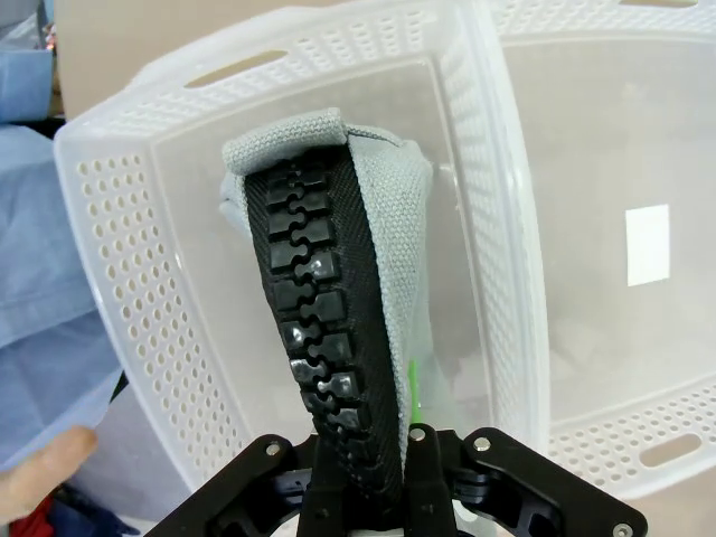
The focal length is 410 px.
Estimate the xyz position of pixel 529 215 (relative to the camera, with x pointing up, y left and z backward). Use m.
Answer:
(0.024, -0.068, -0.152)

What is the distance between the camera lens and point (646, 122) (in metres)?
0.193

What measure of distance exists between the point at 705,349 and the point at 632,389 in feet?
0.242

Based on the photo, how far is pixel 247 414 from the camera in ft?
0.933

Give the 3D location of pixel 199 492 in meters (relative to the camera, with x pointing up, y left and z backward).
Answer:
(-0.052, 0.038, -0.082)

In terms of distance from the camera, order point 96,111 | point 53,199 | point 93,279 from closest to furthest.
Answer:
1. point 96,111
2. point 93,279
3. point 53,199

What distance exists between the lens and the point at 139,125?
0.194 m

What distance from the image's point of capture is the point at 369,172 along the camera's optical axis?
0.274 ft

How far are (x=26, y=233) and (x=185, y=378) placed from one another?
17.8 centimetres

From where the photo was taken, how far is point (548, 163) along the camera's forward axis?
211mm

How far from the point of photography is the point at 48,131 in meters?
0.279

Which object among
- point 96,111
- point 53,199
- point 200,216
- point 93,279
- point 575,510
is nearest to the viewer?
point 575,510

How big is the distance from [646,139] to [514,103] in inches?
5.07

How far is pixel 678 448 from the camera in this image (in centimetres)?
20.1

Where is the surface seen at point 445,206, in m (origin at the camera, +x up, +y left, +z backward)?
(0.039, -0.049, -0.225)

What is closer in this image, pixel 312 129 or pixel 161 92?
pixel 312 129

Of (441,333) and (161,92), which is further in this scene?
(441,333)

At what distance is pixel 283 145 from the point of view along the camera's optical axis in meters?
0.077

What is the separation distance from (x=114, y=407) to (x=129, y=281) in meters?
1.764

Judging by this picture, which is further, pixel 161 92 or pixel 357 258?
pixel 161 92

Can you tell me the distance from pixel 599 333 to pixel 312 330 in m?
0.236

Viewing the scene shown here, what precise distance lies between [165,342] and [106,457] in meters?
2.086

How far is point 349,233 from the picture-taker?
75 mm
